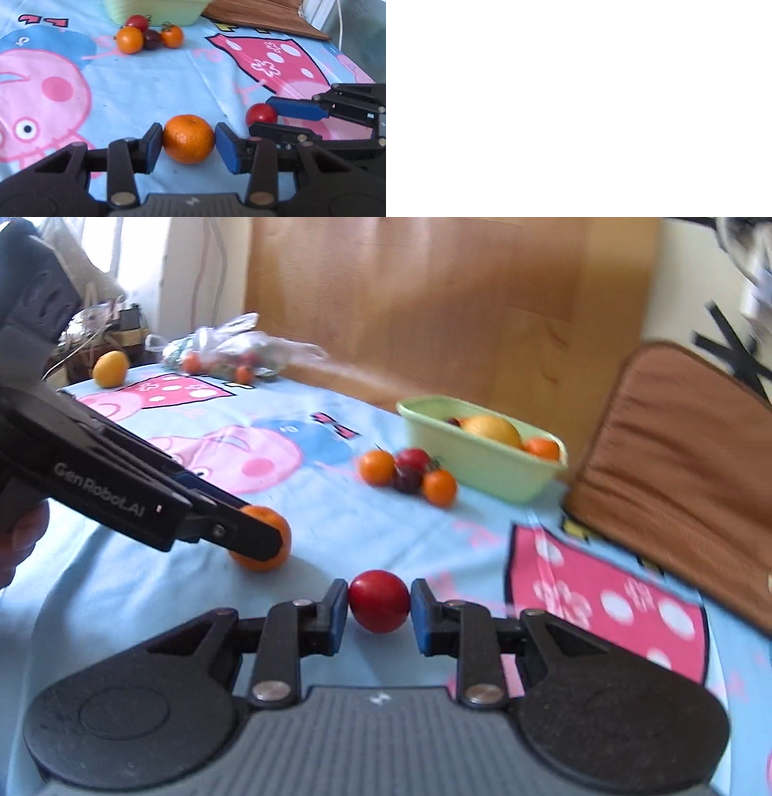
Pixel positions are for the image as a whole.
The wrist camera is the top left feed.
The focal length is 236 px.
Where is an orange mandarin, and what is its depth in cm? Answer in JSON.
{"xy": [188, 142], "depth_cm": 13.9}
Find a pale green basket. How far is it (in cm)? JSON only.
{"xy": [155, 8], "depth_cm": 30.9}
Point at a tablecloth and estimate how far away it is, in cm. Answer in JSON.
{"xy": [130, 84], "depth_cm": 22.2}
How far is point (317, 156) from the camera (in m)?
0.084
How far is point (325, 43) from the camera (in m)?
0.514
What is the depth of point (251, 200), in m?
0.059
